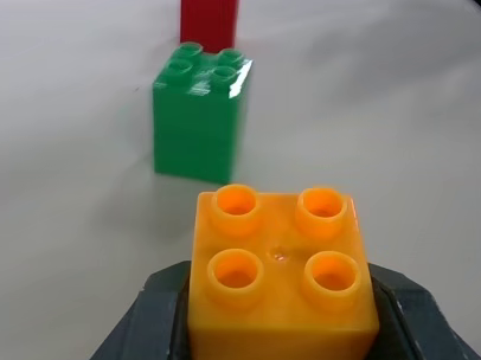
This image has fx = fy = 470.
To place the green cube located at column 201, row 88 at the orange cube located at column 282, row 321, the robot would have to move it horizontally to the right in the image.
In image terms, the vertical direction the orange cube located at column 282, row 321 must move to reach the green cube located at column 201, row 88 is up.
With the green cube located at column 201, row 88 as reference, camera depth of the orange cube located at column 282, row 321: closer.
